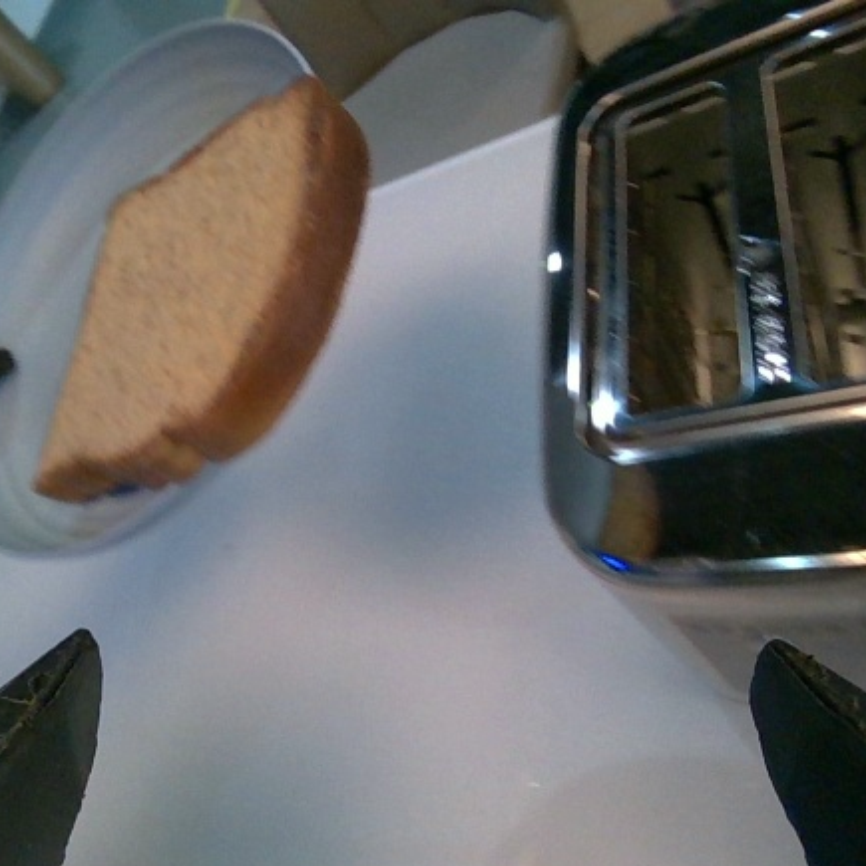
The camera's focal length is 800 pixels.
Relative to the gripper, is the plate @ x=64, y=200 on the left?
Yes.
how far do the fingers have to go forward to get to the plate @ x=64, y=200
That'd be 0.264 m.
